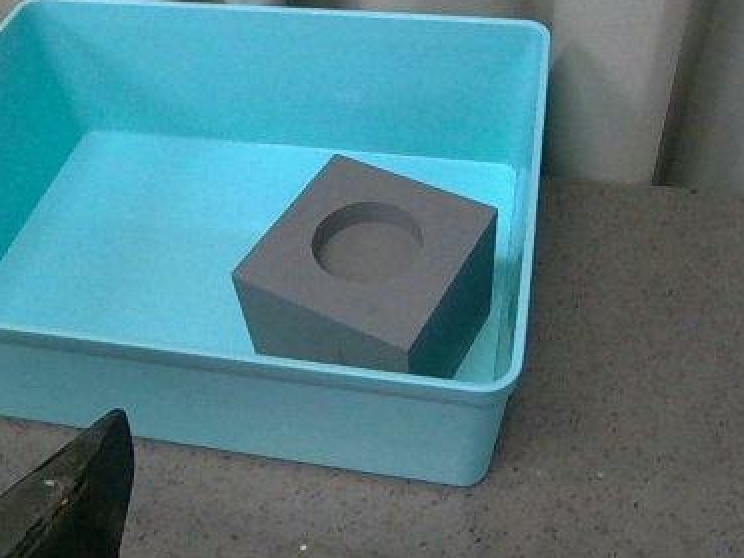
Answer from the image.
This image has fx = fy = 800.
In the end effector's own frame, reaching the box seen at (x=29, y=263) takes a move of 218 mm to the left, 173 mm down and 331 mm forward.
